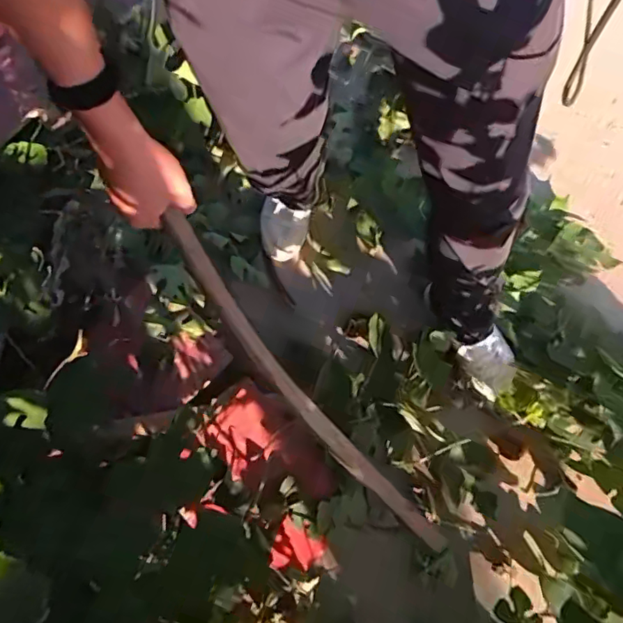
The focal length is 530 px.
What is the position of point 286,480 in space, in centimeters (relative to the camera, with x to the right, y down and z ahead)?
(-5.0, 33.0, 103.1)

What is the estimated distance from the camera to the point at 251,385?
3.515 ft

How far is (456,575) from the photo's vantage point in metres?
1.003

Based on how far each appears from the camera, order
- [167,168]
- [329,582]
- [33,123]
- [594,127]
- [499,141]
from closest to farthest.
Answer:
[167,168]
[499,141]
[329,582]
[33,123]
[594,127]

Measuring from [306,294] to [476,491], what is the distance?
54.4cm

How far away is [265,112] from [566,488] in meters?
0.888

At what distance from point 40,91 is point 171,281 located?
1.787 feet

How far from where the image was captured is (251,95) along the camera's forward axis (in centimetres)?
63.6

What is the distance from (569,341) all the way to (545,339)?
0.052m

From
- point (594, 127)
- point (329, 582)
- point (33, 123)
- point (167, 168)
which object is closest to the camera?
point (167, 168)

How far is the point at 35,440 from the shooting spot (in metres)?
0.786

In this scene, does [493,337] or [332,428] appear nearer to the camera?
[332,428]

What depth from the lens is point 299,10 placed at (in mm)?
573

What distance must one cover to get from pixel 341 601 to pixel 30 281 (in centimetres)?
79.2

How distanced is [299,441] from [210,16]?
730 mm

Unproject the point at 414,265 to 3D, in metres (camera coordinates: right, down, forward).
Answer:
(0.230, -0.104, 1.185)

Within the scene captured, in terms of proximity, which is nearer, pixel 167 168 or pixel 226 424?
pixel 167 168

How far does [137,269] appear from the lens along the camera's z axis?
124.5cm

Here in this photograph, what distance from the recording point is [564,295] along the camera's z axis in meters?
1.126

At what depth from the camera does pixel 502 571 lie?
100.3 cm

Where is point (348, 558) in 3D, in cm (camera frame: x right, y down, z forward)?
(7.3, 48.7, 104.1)

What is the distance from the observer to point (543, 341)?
1.089 meters
